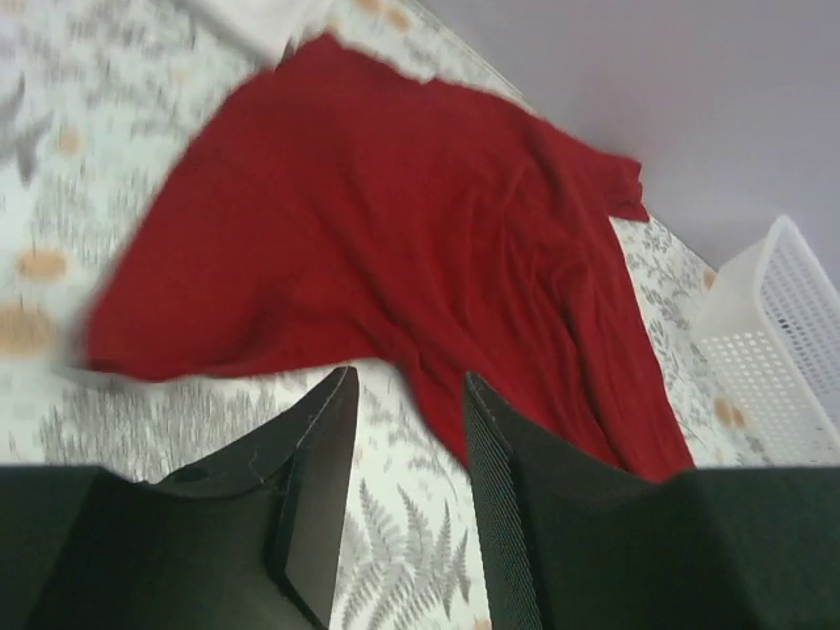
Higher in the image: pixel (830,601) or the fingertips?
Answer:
The fingertips are higher in the image.
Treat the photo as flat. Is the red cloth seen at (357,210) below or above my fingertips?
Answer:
In the photo, the red cloth seen at (357,210) is above the fingertips.
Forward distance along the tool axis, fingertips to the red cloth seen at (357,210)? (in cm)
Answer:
Estimated 25.1 cm.
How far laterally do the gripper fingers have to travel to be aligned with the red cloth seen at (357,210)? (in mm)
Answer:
Probably 42 mm to the left.
